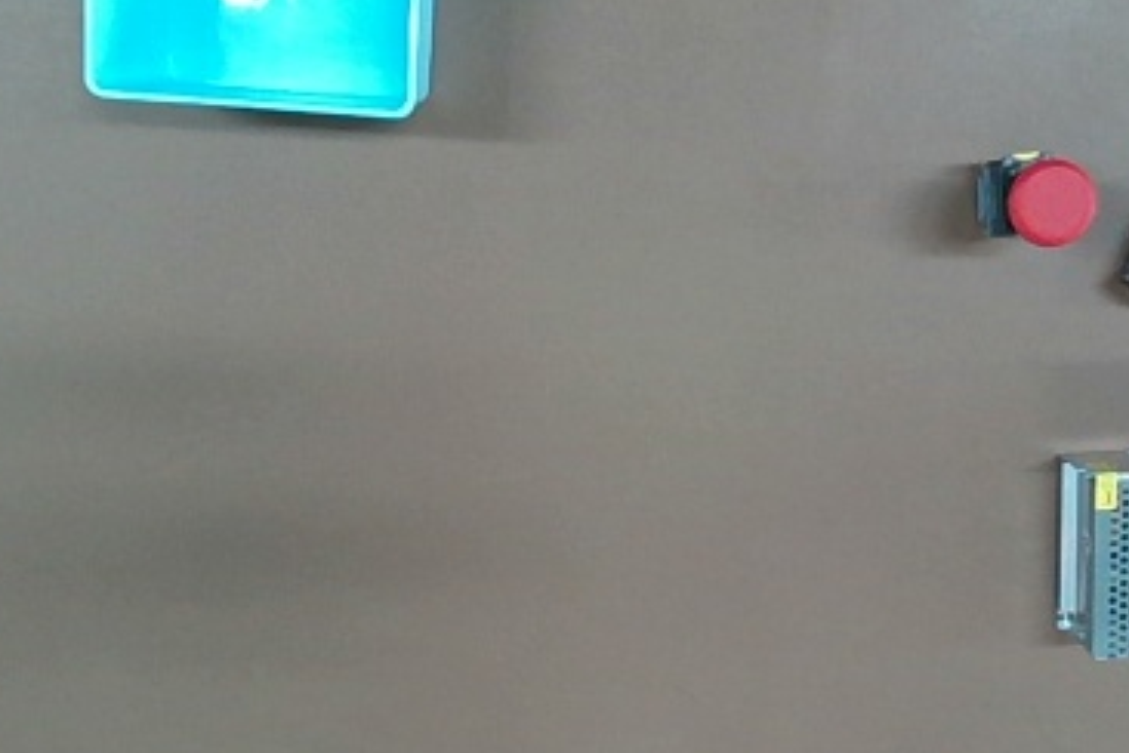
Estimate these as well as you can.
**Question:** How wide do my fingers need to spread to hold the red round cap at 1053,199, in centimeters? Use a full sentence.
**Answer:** The breadth of the red round cap at 1053,199 is about 3.9 centimeters.

